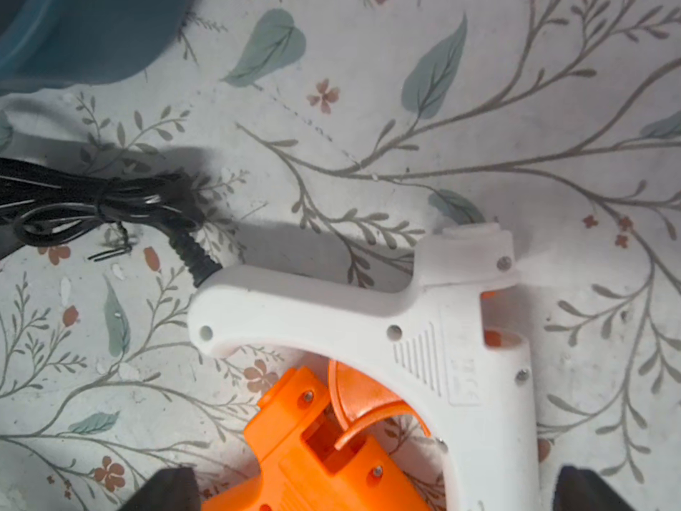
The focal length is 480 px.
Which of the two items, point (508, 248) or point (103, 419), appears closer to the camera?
point (508, 248)

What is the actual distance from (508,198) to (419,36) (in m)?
0.058

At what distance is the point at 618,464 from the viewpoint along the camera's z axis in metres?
0.157

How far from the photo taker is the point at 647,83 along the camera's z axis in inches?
5.32

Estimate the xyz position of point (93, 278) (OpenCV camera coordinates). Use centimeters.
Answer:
(-10.4, 0.8, 21.2)

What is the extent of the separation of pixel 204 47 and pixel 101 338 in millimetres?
123

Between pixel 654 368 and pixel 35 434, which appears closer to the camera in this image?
pixel 654 368

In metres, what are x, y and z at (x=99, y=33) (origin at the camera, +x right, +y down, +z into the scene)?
(-0.070, -0.061, 0.143)

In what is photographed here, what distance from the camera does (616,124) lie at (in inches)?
5.50

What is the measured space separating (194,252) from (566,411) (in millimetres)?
137

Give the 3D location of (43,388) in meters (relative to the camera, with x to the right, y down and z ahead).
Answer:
(-0.133, 0.055, 0.231)

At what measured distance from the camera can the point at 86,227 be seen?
0.628 ft

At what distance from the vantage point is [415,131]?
0.522ft

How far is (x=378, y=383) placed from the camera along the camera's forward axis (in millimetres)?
163

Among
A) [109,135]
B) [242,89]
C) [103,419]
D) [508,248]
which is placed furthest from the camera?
[103,419]

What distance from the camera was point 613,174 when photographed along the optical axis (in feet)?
0.467

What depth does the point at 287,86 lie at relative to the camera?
0.171 m

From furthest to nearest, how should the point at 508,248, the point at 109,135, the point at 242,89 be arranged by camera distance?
1. the point at 109,135
2. the point at 242,89
3. the point at 508,248

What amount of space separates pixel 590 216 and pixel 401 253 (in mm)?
62

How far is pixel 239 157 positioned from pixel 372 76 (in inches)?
2.25

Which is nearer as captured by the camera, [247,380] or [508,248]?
[508,248]

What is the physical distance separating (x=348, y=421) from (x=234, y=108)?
11.3 centimetres

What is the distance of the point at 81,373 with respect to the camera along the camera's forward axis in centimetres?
22.3
